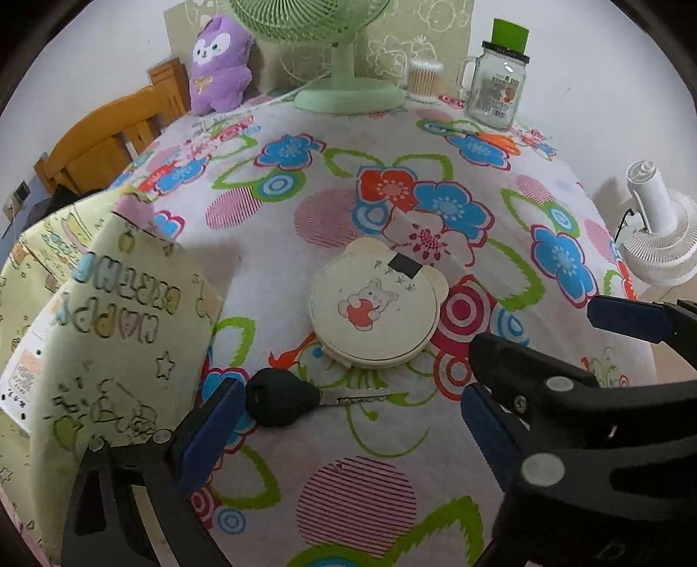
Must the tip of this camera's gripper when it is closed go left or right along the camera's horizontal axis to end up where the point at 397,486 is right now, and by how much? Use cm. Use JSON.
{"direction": "right", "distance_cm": 2.2}

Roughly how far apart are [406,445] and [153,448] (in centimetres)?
11.0

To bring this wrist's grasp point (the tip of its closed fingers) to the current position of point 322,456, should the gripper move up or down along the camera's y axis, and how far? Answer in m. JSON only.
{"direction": "down", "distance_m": 0.039}

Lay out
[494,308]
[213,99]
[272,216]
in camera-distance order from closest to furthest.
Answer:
[494,308], [272,216], [213,99]

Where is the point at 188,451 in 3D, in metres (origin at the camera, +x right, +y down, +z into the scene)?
(-0.050, 0.045, 0.062)

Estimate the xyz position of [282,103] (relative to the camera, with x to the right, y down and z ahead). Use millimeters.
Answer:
(-114, -330, 338)

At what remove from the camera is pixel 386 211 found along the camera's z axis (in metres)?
0.194

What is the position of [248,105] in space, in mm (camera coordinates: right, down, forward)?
(-179, -347, 347)

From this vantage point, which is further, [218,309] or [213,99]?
[213,99]

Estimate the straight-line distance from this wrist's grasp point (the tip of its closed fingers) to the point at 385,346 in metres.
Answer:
0.022

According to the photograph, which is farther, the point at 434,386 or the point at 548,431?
the point at 434,386

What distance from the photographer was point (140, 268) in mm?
80

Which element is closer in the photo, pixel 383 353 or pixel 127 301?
pixel 127 301

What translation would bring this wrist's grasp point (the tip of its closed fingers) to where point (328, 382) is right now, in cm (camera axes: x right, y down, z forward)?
(-1.1, 0.5, 0.3)

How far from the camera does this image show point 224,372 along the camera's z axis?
13.4 centimetres

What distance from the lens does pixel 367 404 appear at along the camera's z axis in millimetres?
128

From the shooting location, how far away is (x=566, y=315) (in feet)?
0.489

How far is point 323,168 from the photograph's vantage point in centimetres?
22.5

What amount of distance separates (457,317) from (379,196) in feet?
0.380

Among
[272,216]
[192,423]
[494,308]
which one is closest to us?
[192,423]

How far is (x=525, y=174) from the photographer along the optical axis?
236 mm

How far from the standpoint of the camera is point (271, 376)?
13.1 centimetres

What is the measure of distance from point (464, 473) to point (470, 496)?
15 millimetres

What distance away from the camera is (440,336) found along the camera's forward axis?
14.5cm

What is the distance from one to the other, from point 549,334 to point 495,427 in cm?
11.8

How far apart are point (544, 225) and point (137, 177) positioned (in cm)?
50.2
